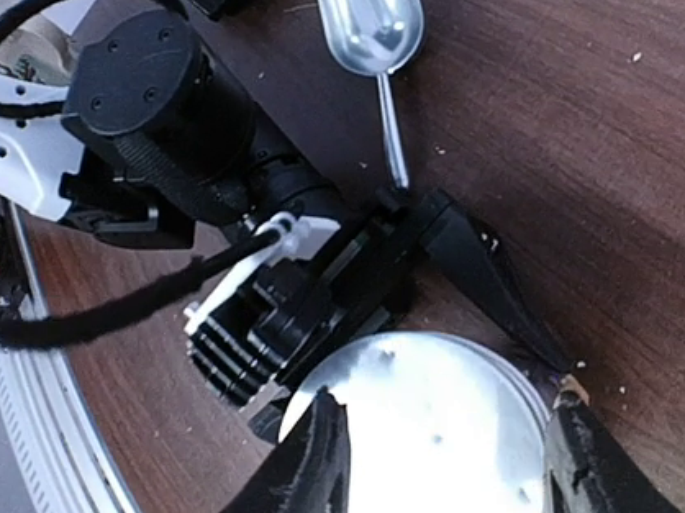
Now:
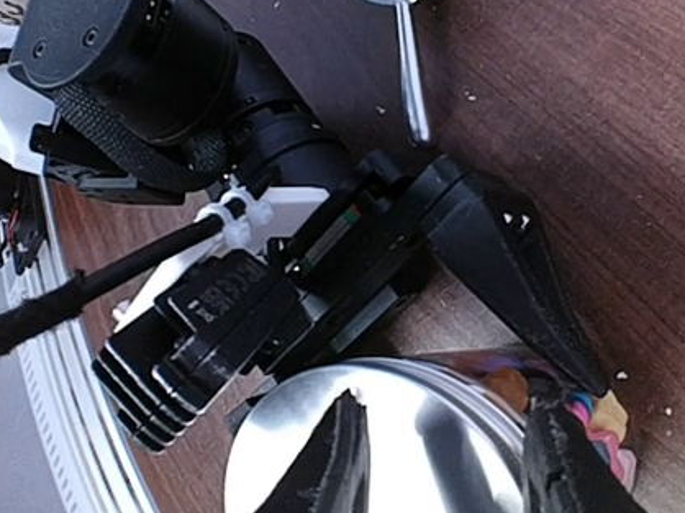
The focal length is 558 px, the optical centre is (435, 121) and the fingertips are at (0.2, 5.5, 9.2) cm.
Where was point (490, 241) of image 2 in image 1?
[475, 251]
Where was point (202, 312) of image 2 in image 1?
[277, 294]
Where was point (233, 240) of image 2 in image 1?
[287, 248]
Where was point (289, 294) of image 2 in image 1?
[331, 293]
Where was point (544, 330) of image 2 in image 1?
[519, 320]
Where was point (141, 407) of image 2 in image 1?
[234, 367]
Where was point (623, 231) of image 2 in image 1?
[572, 250]
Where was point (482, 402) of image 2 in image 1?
[496, 357]
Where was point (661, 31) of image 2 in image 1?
[594, 91]
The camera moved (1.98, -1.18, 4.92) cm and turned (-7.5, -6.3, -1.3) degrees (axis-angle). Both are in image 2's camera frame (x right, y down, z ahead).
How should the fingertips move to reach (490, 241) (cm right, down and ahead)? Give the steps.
In image 1: (475, 251)
Lens distortion: small
With the camera's turn undone = (475, 251) rotated by (7.5, 6.3, 1.3) degrees = (534, 179)
Parallax in y = 179 - 241 = -62 px
Pixels from centre = 179 - 121 = 58 px
Depth = (focal length * move down - pixels from centre * move ahead) / parallax = (558 * (-1.18) - 58 * 4.92) / (-62) = (-658.44 - 285.36) / (-62) = -943.8 / (-62) = 15.2 cm
Right of the camera = (x - centre x) * depth / focal length = (490 - 435) * 15.2 / 558 = 1.5 cm
Down from the camera = (y - centre y) * depth / focal length = (241 - 121) * 15.2 / 558 = 3.3 cm
From the fingertips = (right, down, depth) - fingertips = (1.5, 3.3, 15.2) - (0.2, 5.5, 9.2) = (1.3, -2.2, 6.0) cm
If I closed now, would that point be between the fingertips? no
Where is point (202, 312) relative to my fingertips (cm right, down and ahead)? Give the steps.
In image 1: (277, 294)
Lens distortion: too large to triangulate
Depth: about 10.1 cm
Right of the camera: about -4.7 cm
Down from the camera: about 3.8 cm
From the fingertips = (right, down, depth) - fingertips = (-4.7, 3.8, 10.1) - (0.2, 5.5, 9.2) = (-4.9, -1.7, 0.9) cm
If I closed now, would that point be between the fingertips? maybe
